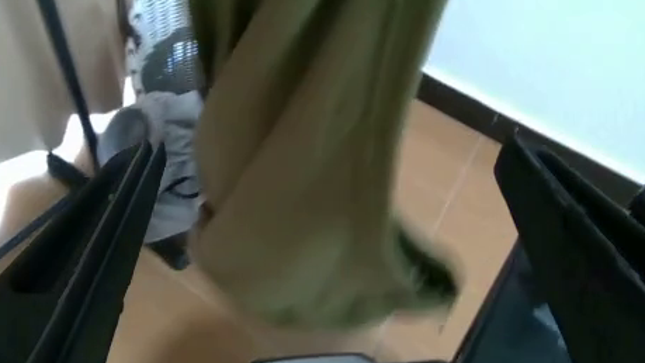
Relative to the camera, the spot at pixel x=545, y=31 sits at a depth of 110.3cm.
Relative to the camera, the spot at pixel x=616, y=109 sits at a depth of 116.0cm.
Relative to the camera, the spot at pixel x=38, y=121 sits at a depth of 89.2cm.
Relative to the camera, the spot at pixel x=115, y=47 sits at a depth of 96.0cm.
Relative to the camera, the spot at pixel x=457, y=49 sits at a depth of 124.0cm.
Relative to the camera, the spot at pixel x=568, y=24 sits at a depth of 107.1cm.
